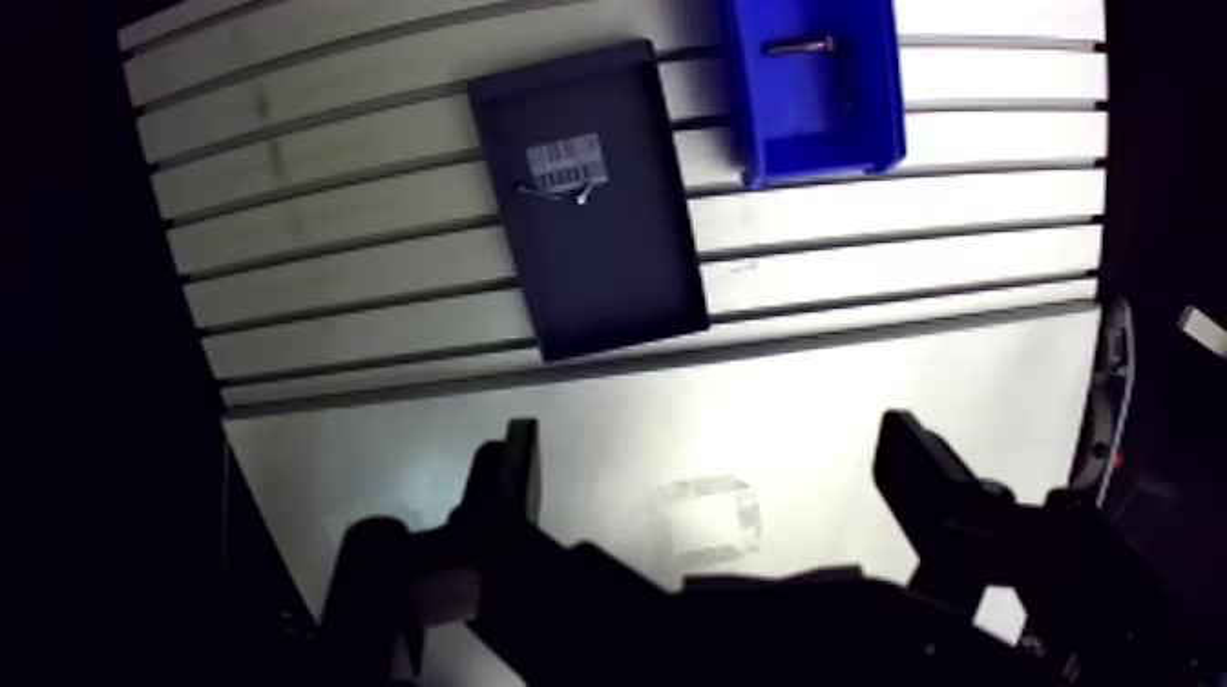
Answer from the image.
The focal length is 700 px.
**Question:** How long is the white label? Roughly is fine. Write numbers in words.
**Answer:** two inches

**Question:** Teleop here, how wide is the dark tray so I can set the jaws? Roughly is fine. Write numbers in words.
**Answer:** five inches

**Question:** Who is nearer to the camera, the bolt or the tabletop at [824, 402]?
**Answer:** the bolt

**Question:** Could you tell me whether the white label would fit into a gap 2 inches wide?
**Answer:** yep

